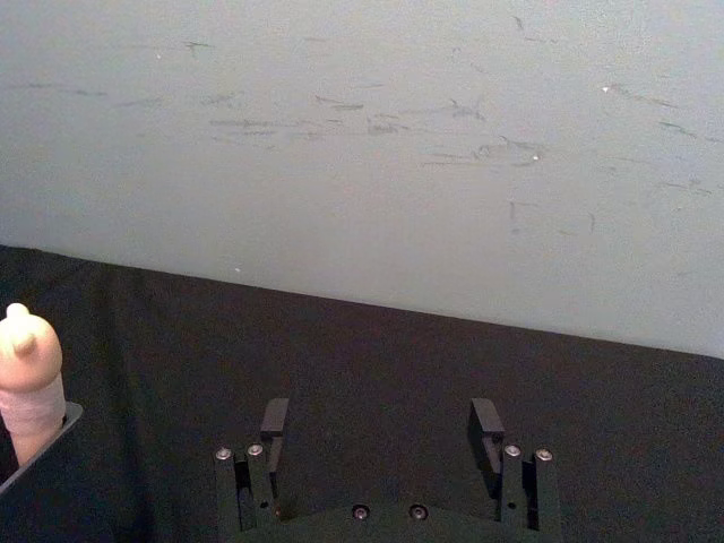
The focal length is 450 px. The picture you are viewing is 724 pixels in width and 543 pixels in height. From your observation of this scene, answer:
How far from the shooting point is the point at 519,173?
13.72 inches

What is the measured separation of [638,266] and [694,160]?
89 millimetres

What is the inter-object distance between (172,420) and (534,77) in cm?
34.4

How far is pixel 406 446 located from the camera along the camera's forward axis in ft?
0.935

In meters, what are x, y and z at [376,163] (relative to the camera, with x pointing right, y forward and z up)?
(0.014, 0.371, 0.090)

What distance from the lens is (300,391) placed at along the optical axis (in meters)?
0.323

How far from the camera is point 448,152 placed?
0.353m

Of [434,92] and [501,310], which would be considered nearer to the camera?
[434,92]

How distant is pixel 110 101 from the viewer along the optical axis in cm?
39.7

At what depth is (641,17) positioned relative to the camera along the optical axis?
0.933 feet

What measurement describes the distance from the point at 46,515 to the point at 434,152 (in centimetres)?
31.9

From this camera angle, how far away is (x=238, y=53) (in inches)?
13.89

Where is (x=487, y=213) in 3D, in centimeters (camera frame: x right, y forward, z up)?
(10.6, 37.0, 4.9)

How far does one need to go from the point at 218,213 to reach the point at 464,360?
26.4 cm

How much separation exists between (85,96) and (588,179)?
438 millimetres

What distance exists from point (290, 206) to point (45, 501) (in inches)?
11.98

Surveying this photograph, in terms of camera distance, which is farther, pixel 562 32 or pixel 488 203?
pixel 488 203

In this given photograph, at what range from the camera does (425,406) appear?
31.6 cm

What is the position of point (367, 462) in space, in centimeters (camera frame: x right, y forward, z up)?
(0.5, 27.4, -11.7)

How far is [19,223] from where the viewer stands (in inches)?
19.30

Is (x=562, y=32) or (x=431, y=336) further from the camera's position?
(x=431, y=336)
